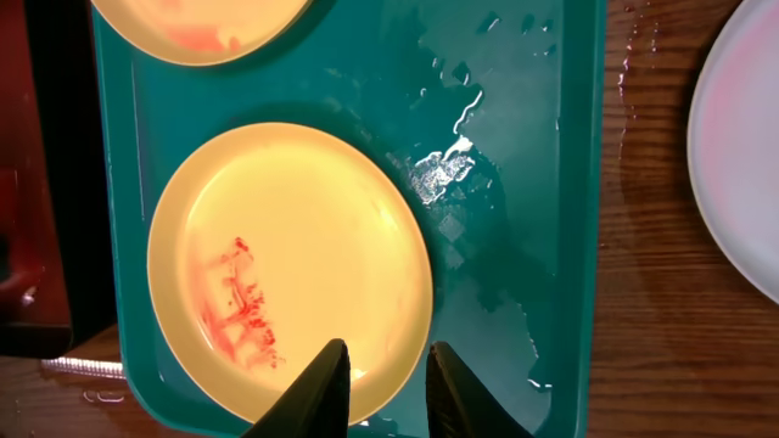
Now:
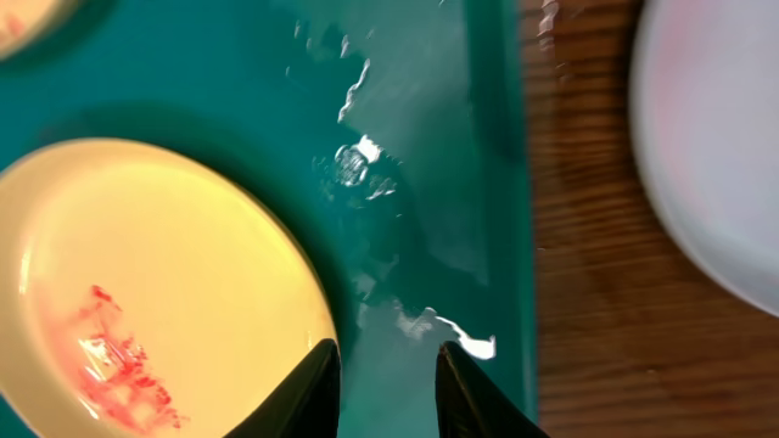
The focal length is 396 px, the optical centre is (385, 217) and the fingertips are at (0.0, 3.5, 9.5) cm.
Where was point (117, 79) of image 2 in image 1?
[297, 84]
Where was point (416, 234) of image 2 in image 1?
[504, 224]
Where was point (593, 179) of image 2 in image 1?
[650, 197]
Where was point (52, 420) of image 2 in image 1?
[186, 348]
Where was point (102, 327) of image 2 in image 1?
[234, 272]
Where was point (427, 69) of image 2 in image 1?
[528, 101]
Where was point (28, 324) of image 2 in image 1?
[178, 262]
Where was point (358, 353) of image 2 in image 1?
[441, 317]
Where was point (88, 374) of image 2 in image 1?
[213, 310]
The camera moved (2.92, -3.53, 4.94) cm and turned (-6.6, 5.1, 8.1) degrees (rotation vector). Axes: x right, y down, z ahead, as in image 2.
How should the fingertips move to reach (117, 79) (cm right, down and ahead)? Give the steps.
Match in image 1: (297, 84)
Lens distortion: small
Corrected for the turn = (297, 84) rotated by (6.6, -5.1, -8.1) degrees = (231, 44)
Disparity in x = 231 - 117 = 114 px
Pixels from centre = 231 - 385 = -154 px
Depth = (focal length · move right - pixels from centre · move ahead) / disparity = (396 · 2.92 - (-154) · 4.94) / 114 = (1156.32 - (-760.76)) / 114 = 1917.08 / 114 = 16.8 cm
Right of the camera = (x - centre x) · depth / focal length = (117 - 385) · 16.8 / 396 = -11.4 cm
Down from the camera = (y - centre y) · depth / focal length = (79 - 217) · 16.8 / 396 = -5.9 cm
From the fingertips = (right, down, depth) - fingertips = (-11.4, -5.9, 16.8) - (0.0, 3.5, 9.5) = (-11.4, -9.4, 7.3) cm
Would closing now pinch that exact spot? no
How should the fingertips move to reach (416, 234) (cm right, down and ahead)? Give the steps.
Match in image 1: (504, 224)
Lens distortion: small
Corrected for the turn = (504, 224) rotated by (6.6, -5.1, -8.1) degrees = (464, 165)
Disparity in y = 165 - 234 = -69 px
Pixels from centre = 165 - 217 = -52 px
Depth = (focal length · move down - pixels from centre · move ahead) / disparity = (396 · (-3.53) - (-52) · 4.94) / (-69) = (-1397.88 - (-256.88)) / (-69) = -1141 / (-69) = 16.5 cm
Right of the camera = (x - centre x) · depth / focal length = (416 - 385) · 16.5 / 396 = 1.3 cm
Down from the camera = (y - centre y) · depth / focal length = (234 - 217) · 16.5 / 396 = 0.7 cm
From the fingertips = (right, down, depth) - fingertips = (1.3, 0.7, 16.5) - (0.0, 3.5, 9.5) = (1.3, -2.8, 7.0) cm
Would closing now pinch that exact spot? no
